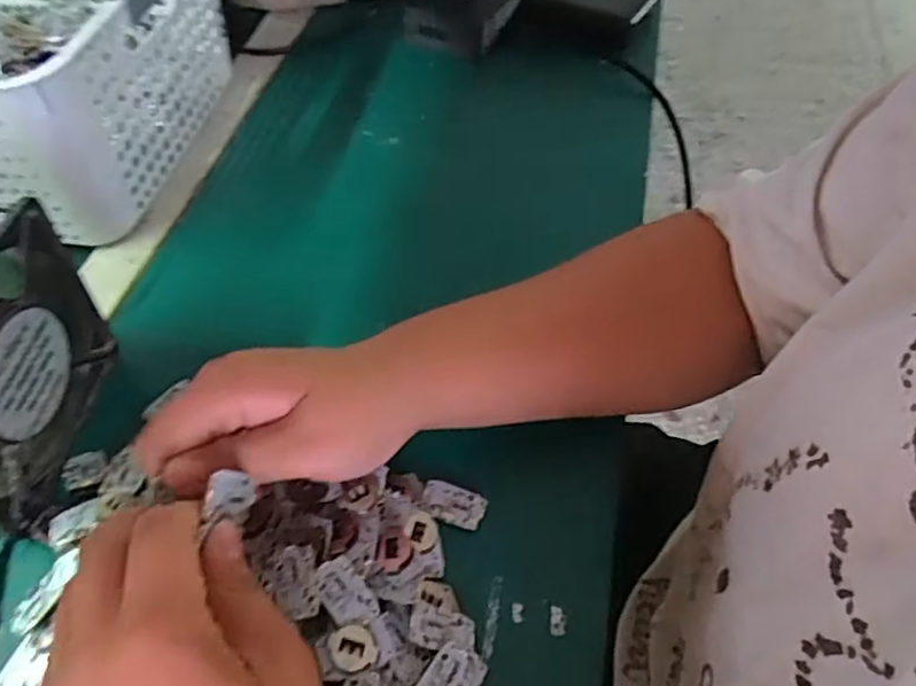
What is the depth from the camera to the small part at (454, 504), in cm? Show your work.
Edges: (422, 491), (484, 516)
True size across the line of sight ≈ 3.3 cm
Apparent size = √((484 - 422)² + (516 - 491)²) = 67 px
Focal length ≈ 680 px
Distance = focal length · true size / apparent size = 680 · 3.3 / 67 = 33.5 cm
